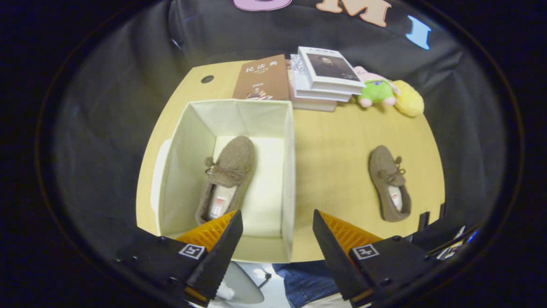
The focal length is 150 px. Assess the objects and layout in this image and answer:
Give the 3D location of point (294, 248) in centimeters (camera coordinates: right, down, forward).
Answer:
(4.5, 24.7, 28.2)

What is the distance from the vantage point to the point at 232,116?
0.292 meters

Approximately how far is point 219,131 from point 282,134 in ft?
0.507

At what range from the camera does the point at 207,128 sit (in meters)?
0.336

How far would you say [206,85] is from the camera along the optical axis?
0.507 meters

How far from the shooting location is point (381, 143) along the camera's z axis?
392mm

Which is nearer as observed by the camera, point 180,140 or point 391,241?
point 391,241

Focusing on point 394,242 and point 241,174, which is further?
point 241,174

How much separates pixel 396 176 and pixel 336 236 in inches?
11.87

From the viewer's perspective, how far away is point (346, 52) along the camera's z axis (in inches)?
21.55

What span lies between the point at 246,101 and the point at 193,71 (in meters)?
0.615

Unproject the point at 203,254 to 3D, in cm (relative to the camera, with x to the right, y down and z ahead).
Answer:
(-4.3, 6.6, 6.3)

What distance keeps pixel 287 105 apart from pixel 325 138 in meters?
0.203

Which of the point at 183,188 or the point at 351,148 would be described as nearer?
the point at 183,188

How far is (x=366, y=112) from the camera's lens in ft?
1.453

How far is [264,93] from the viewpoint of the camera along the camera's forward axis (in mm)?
379

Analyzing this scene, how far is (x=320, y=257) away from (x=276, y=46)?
96.4 centimetres

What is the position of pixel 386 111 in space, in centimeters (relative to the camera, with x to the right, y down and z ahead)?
(42.8, -19.1, 44.7)

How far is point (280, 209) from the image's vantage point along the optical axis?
320 millimetres

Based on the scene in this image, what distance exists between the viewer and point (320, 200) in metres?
0.332

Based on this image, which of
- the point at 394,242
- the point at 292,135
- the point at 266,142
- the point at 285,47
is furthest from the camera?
the point at 285,47

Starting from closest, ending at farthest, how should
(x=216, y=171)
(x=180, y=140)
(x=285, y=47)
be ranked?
1. (x=180, y=140)
2. (x=216, y=171)
3. (x=285, y=47)

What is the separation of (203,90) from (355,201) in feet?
2.140
